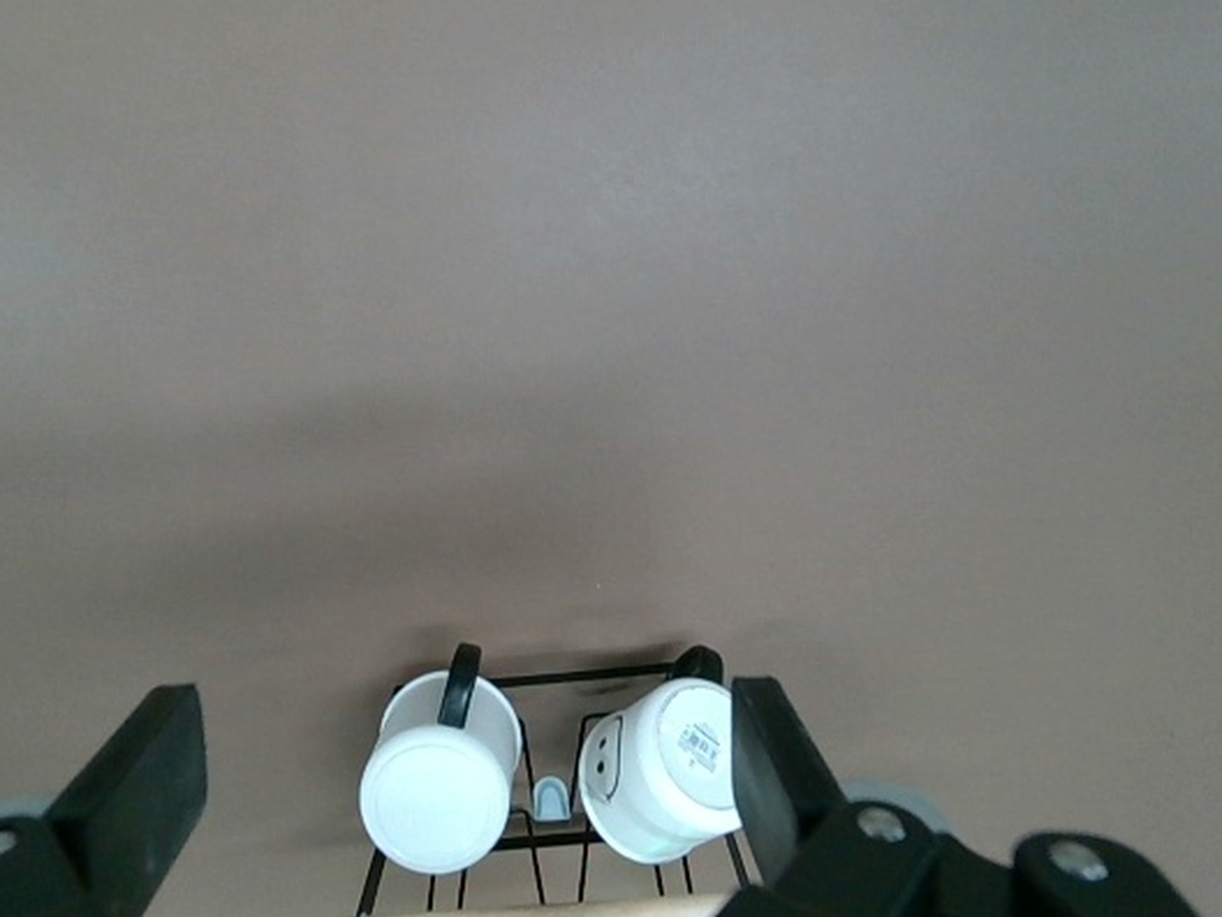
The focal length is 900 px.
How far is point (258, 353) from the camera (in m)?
0.630
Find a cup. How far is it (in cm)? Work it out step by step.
Location: (438, 776)
Endpoints: (381, 737), (512, 781)
Apparent size = sqrt((512 - 381)**2 + (781 - 737)**2) = 138 px
Physical size ~ 8.2 cm
Depth = focal length * physical size / apparent size = 900 * 8.2 / 138 = 53.5 cm
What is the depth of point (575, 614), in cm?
65.2
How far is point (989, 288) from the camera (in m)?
0.616
